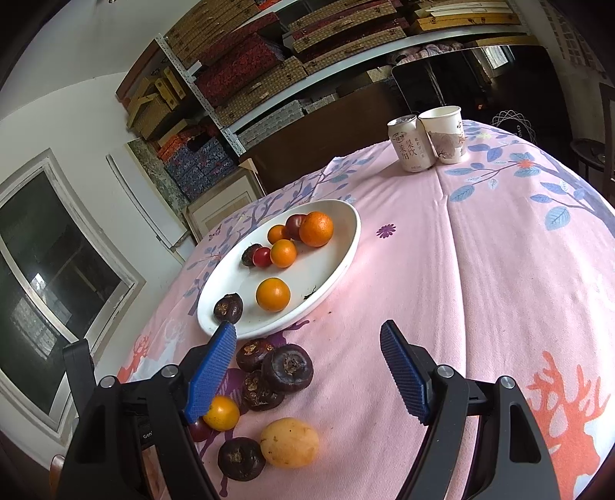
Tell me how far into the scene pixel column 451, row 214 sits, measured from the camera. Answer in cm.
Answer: 23.1 centimetres
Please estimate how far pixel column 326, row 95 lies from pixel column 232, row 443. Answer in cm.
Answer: 138.7 centimetres
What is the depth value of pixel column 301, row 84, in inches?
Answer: 35.3 inches
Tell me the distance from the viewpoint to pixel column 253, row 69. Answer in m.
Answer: 0.800 metres
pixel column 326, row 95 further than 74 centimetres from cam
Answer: Yes
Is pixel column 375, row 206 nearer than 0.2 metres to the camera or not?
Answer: No
